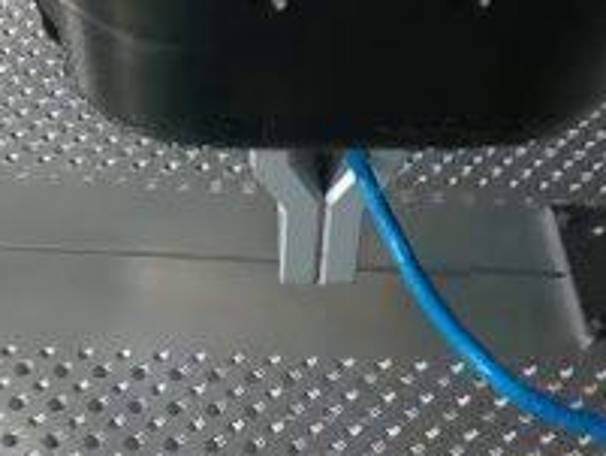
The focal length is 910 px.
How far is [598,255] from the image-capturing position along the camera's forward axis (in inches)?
22.27

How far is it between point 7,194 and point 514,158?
327mm

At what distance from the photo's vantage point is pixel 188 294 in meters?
0.514

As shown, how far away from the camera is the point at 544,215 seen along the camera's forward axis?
23.08 inches

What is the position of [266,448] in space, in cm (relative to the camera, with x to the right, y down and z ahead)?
(-1.8, 11.0, 46.0)

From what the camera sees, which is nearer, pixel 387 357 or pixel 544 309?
pixel 387 357

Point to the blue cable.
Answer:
(468, 348)

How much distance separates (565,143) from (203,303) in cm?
28.1

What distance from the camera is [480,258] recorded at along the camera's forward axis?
1.828ft

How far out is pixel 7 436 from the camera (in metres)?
0.448

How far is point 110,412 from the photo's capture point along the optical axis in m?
0.461

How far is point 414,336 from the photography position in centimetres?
51.4

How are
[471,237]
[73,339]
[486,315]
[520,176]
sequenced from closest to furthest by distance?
[73,339] < [486,315] < [471,237] < [520,176]

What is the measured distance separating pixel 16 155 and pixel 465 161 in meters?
0.290

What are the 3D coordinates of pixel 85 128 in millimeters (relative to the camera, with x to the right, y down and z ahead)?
(-141, -65, 586)

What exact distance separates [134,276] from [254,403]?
0.104 meters

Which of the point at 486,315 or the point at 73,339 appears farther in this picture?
the point at 486,315

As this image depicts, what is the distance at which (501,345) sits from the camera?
1.701 feet
